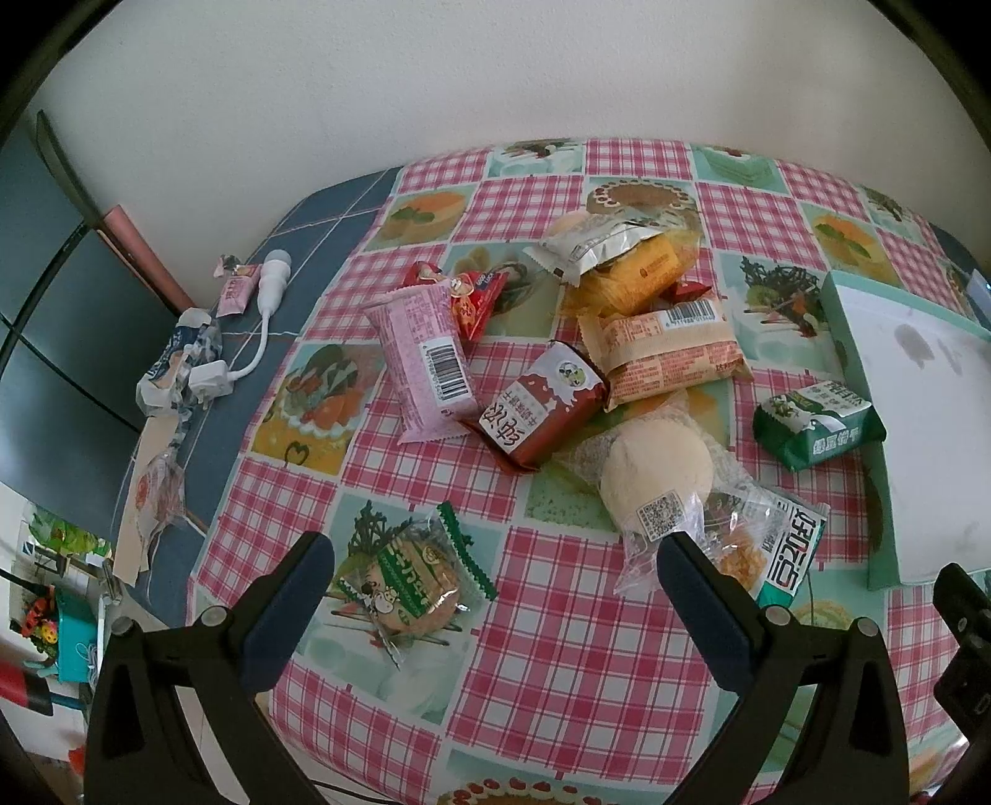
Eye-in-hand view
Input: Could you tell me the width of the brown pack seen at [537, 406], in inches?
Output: About 1.7 in
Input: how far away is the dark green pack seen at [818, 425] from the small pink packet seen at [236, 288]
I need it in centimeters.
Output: About 59.9 cm
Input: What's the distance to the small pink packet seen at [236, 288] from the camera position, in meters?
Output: About 0.400 m
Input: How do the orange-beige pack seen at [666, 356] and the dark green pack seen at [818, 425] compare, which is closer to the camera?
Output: The dark green pack
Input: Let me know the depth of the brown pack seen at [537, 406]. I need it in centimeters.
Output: About 20.1 cm
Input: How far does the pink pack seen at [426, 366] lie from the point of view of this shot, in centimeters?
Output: About 22.2 cm
